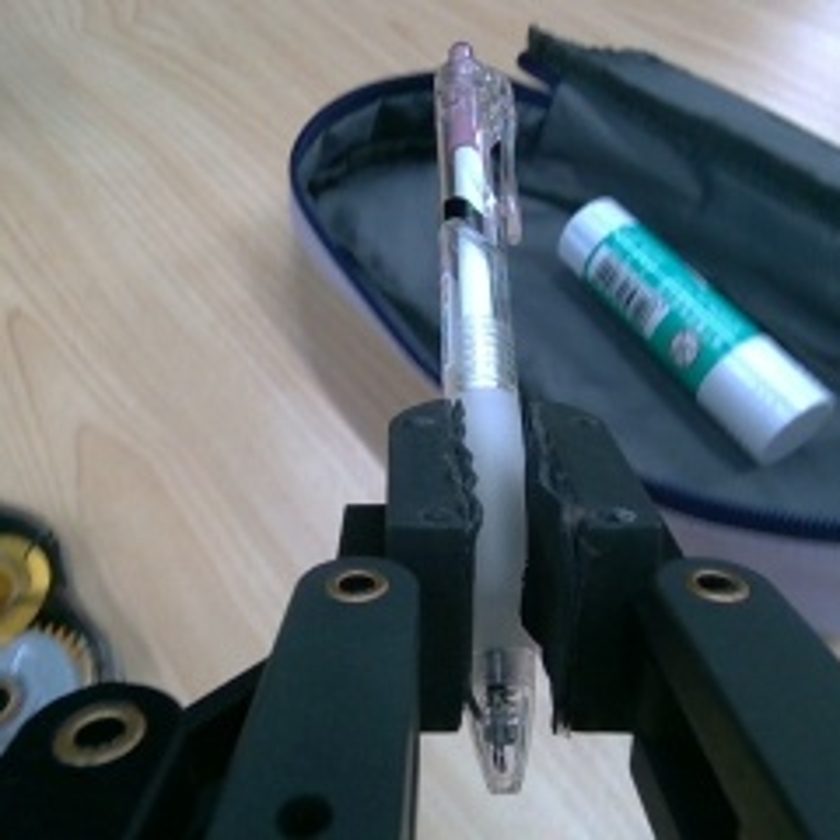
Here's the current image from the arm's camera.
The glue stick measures 2.3 cm across.
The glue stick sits 20.0 cm from the camera.
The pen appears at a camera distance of 16.4 cm.
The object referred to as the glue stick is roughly 9.7 cm long.
